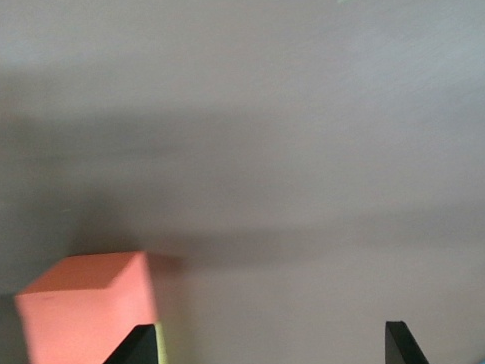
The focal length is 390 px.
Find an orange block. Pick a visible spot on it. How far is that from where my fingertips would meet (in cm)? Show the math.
Where the fingertips would meet: at (271, 329), depth ≈ 16.4 cm
Orange block: at (80, 309), depth ≈ 24.4 cm
Ahead = object depth − fingertip depth = 24.4 − 16.4 = 8.0 cm
Right of the fingertips ≈ -12.7 cm
Down from the fingertips ≈ 1.7 cm
Straight-line distance = √(ahead² + right² + down²) = √(8.0² + (-12.7)² + 1.7²) = 15.1 cm
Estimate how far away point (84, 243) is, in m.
0.297
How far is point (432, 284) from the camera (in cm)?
31.5
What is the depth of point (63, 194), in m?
0.288
